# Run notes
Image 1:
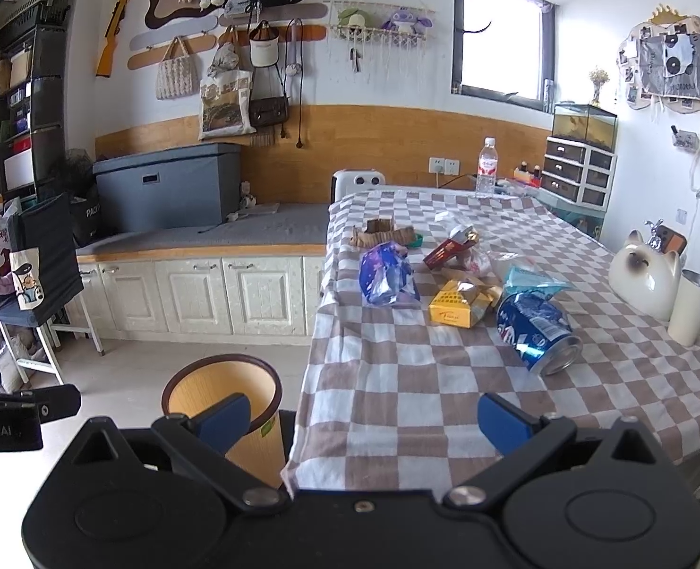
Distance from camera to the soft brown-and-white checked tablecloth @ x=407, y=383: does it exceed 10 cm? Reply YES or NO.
YES
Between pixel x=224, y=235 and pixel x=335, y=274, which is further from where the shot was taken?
pixel x=224, y=235
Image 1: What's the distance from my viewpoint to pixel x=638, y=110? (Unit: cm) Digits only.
98.1
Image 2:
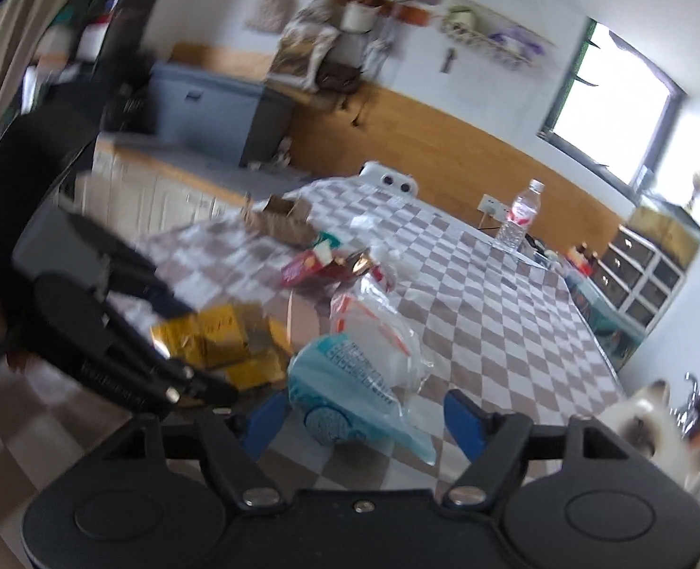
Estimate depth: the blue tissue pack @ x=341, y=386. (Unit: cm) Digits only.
18.3
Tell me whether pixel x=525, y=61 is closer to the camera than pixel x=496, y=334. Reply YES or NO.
NO
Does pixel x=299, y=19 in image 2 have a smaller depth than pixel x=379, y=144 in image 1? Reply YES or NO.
YES
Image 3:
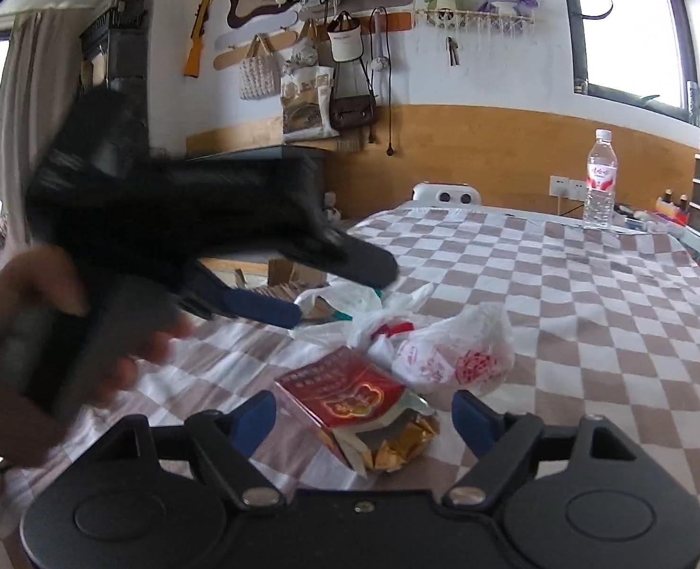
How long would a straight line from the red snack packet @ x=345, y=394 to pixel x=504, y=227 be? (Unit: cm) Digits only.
51.2
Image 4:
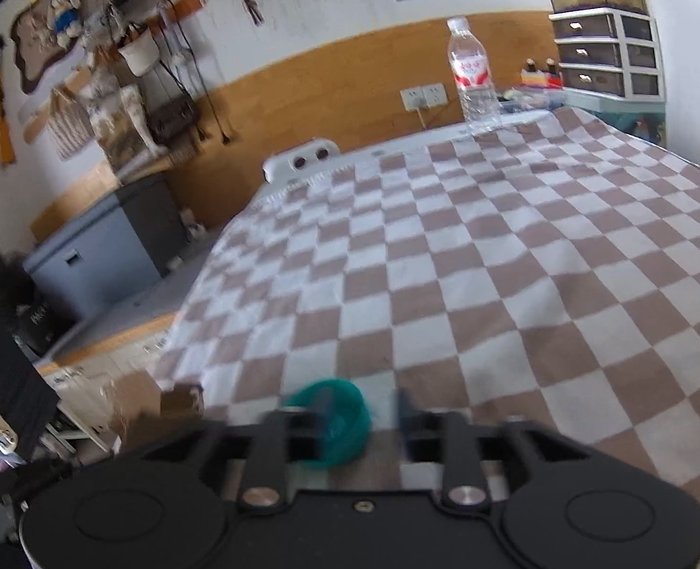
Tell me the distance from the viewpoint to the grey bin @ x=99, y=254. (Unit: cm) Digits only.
107.0
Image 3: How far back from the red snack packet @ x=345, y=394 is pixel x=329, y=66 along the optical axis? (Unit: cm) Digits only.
120.2
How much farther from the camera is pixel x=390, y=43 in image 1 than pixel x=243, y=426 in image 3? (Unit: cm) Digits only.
139.8
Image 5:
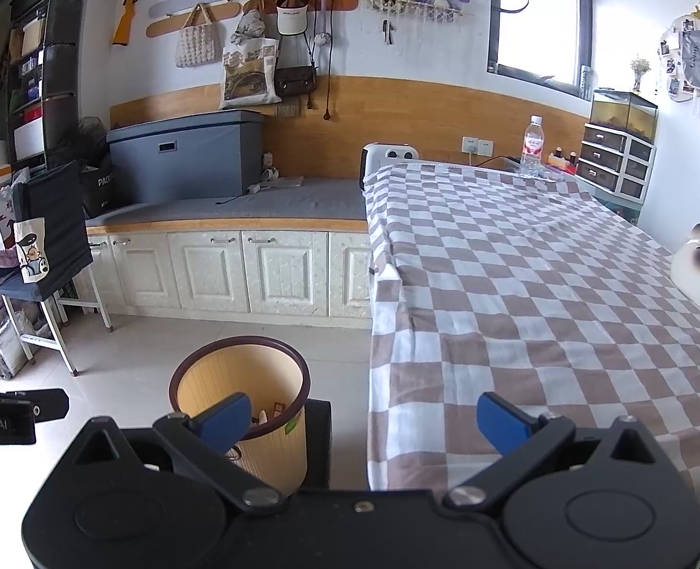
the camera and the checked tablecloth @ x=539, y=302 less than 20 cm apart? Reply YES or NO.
NO
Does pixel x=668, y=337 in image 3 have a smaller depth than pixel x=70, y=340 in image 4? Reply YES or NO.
YES
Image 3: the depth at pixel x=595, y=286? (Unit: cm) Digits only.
35.7
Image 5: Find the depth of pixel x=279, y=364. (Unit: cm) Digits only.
64.0
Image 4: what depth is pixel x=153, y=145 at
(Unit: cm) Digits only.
113.1
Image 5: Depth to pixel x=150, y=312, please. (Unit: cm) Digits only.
152.5
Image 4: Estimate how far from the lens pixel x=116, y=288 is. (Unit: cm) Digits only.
114.7
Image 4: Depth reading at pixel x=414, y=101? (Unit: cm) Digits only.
118.6
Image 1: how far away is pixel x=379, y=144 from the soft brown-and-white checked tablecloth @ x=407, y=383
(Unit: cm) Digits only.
164.8
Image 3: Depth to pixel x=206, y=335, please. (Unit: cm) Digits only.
29.2
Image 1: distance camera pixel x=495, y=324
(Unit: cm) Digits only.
40.4
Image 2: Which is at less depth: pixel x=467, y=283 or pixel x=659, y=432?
pixel x=659, y=432
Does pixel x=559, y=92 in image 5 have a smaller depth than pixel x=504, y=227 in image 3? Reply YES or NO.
NO
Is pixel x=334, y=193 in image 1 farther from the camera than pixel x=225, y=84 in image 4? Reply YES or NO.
YES
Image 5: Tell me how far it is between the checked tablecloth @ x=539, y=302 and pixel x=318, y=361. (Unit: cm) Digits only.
108.1
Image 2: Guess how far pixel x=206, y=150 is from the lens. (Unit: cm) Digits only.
140.9
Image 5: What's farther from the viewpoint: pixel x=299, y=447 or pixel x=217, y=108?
pixel x=217, y=108
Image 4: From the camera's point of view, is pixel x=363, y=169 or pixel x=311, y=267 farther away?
pixel x=363, y=169
